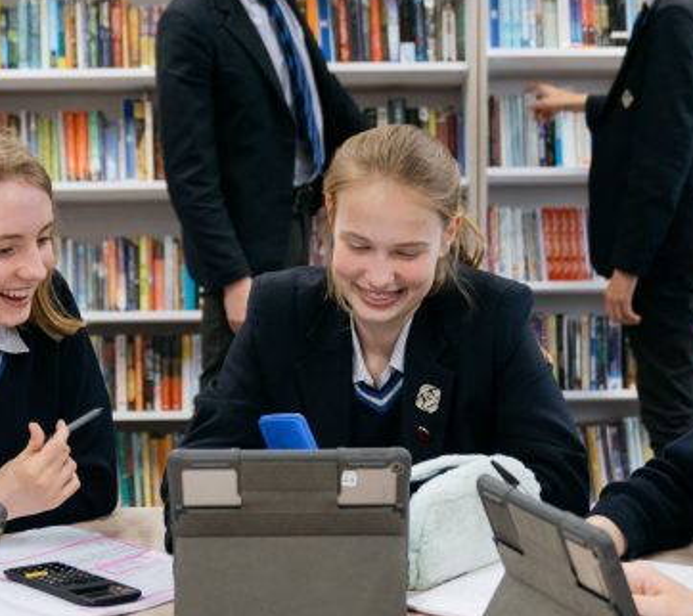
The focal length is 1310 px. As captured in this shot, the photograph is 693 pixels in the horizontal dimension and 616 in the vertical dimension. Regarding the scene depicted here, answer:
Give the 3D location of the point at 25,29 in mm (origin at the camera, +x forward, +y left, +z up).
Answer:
(4012, 992, 862)

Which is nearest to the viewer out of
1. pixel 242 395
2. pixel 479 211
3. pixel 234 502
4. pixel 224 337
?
pixel 234 502

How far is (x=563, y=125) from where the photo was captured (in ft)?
13.5

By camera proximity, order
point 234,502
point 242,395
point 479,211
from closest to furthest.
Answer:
point 234,502 → point 242,395 → point 479,211

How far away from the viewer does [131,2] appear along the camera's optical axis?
4.11 metres

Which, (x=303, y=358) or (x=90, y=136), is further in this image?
(x=90, y=136)

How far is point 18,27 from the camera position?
158 inches

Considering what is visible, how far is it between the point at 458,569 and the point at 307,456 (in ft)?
0.93

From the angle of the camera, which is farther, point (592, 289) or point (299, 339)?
point (592, 289)

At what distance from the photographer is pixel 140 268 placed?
412cm

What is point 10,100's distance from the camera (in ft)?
13.7

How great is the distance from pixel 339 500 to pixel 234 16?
2045 millimetres

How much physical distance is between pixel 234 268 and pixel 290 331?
1.19 m

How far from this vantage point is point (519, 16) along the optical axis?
407cm

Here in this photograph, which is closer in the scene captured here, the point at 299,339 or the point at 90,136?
the point at 299,339

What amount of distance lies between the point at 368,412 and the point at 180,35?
1504 mm

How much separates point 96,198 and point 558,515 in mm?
3255

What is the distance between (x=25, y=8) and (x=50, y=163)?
48 centimetres

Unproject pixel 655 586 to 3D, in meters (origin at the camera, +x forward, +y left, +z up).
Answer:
(1.26, -0.29, -0.26)

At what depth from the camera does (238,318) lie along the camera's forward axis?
3110 millimetres

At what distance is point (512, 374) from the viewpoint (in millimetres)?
1897

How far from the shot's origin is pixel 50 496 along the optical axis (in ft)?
5.28

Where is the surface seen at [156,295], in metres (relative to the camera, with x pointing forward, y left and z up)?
(4.12, 0.60, 0.04)
